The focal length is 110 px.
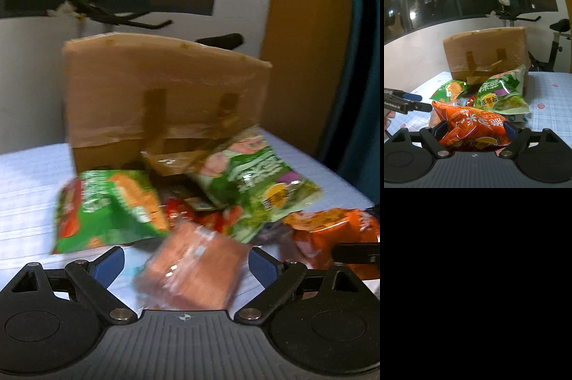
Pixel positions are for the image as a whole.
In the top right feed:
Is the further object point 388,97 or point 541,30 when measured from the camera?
point 541,30

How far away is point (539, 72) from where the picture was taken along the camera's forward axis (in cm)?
48.8

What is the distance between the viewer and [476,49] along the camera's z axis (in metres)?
0.316

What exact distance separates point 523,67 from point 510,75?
0.064 meters

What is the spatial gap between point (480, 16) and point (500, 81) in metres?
1.518

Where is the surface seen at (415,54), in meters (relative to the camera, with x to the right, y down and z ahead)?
(-0.705, -0.460, 1.031)

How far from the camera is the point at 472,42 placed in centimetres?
30.9

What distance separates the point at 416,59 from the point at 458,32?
1.950 ft

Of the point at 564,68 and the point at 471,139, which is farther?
the point at 564,68

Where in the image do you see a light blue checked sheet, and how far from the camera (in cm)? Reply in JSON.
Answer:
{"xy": [555, 104], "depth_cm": 26.2}

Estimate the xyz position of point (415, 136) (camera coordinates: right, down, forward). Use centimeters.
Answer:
(-5.2, 3.5, 7.5)

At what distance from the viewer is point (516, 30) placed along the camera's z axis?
23.4 cm

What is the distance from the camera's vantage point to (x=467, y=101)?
1.116 ft

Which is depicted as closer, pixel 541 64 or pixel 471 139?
pixel 471 139

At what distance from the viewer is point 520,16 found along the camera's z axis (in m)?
1.085

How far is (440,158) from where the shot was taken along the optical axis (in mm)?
51

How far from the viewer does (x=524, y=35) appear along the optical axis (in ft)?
0.776

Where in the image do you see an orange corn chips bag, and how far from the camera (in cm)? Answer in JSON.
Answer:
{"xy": [474, 125], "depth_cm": 10.4}

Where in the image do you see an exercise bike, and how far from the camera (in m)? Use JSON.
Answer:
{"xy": [558, 43], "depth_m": 0.660}

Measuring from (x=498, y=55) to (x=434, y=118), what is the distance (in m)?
0.242
